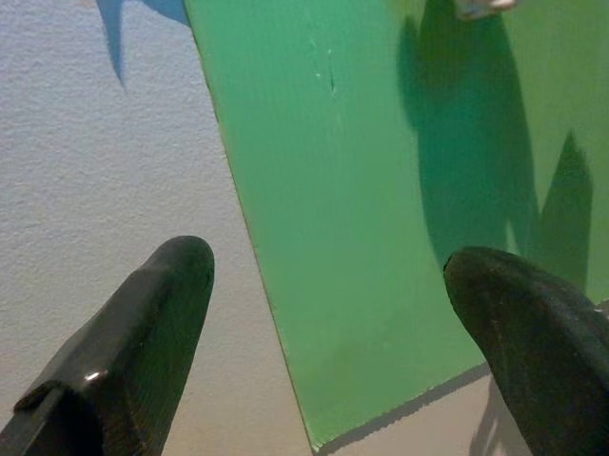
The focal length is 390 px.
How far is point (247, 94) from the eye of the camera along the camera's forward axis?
0.165m

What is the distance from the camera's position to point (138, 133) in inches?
6.06

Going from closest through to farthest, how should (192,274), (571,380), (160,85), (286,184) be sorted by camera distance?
(571,380), (192,274), (160,85), (286,184)

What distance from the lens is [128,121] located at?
0.151 meters

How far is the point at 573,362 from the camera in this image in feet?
0.199

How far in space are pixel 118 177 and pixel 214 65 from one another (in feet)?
0.196

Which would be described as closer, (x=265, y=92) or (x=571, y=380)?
(x=571, y=380)

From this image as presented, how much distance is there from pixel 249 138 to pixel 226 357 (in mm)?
114

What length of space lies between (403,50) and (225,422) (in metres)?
0.217

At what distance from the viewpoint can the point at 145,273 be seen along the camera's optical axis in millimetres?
76

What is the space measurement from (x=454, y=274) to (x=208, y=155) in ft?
0.377

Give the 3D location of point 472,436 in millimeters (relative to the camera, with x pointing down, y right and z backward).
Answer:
(177, 139, -325)

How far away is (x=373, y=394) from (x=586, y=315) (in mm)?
213

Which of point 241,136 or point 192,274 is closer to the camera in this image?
point 192,274

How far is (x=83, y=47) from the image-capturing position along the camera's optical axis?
13.6 cm

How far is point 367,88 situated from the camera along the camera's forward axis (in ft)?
0.592

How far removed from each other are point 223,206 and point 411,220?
10.2cm

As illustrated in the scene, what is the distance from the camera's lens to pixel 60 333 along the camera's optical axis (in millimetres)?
169

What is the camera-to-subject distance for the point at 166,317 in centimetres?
7.0

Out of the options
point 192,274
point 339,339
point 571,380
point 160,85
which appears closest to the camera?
point 571,380

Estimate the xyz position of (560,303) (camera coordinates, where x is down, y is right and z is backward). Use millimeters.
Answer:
(13, 43, -66)

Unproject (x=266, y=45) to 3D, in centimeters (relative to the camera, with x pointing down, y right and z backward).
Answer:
(-7.5, -1.7, -16.0)

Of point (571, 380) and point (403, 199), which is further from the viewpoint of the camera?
point (403, 199)
